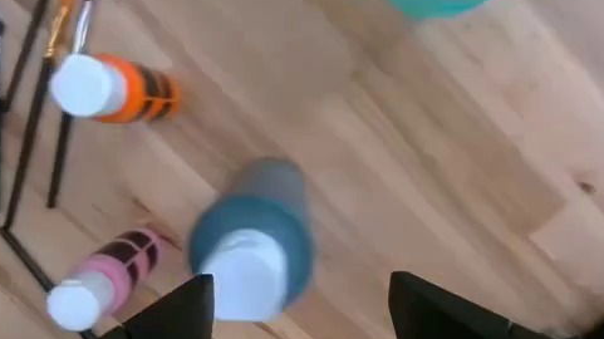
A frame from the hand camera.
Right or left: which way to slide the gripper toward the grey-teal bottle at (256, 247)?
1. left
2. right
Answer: 1. left
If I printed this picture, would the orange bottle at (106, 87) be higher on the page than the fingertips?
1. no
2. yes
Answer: 2. yes
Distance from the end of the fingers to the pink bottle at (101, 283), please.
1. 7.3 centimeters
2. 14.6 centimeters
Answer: 2. 14.6 centimeters
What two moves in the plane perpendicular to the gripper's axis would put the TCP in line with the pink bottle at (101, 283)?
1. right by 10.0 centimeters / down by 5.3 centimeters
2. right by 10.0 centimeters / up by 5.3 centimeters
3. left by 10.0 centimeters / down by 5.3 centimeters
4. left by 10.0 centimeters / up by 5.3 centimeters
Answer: 3. left by 10.0 centimeters / down by 5.3 centimeters
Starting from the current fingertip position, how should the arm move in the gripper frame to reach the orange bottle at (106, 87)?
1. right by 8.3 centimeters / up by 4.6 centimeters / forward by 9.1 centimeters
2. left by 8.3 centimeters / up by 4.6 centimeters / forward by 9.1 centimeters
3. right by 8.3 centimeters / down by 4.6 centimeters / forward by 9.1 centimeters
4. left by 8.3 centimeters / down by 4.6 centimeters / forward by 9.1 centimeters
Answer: 2. left by 8.3 centimeters / up by 4.6 centimeters / forward by 9.1 centimeters
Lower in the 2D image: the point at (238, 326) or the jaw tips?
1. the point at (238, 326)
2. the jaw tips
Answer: 1. the point at (238, 326)
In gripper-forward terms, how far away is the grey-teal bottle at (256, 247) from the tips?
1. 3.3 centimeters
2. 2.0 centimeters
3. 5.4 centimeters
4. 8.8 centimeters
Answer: 2. 2.0 centimeters
